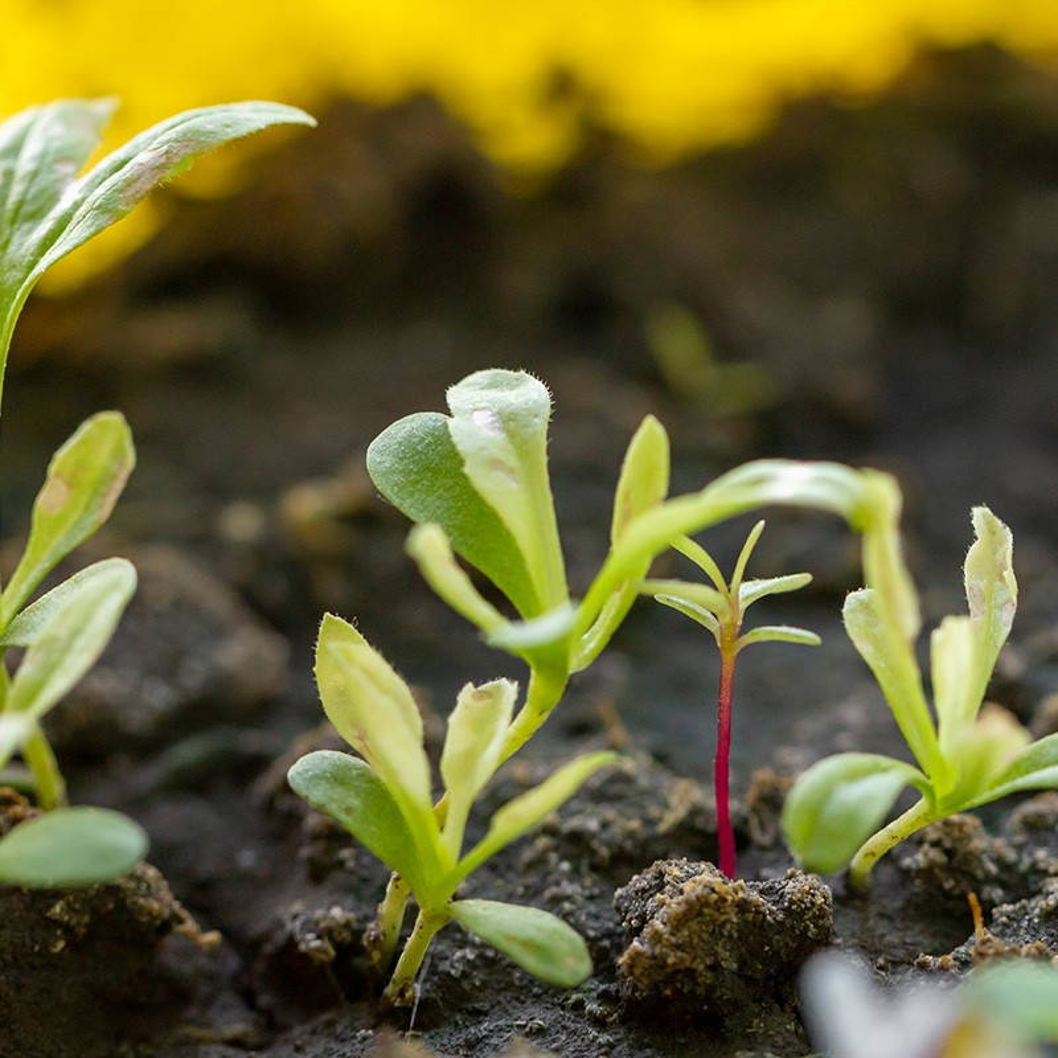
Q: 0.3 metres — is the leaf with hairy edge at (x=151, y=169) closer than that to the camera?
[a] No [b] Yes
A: b
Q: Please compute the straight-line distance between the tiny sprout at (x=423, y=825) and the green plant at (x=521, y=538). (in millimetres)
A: 26 millimetres
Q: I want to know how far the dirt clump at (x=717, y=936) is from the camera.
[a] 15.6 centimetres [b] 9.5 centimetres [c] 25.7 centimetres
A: a
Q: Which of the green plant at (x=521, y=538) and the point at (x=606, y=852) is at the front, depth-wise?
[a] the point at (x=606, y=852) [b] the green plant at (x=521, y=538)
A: b
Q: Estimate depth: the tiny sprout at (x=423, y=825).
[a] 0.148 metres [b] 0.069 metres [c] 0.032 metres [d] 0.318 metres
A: a
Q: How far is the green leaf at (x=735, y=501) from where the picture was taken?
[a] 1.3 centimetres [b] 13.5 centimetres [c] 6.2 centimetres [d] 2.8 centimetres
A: b
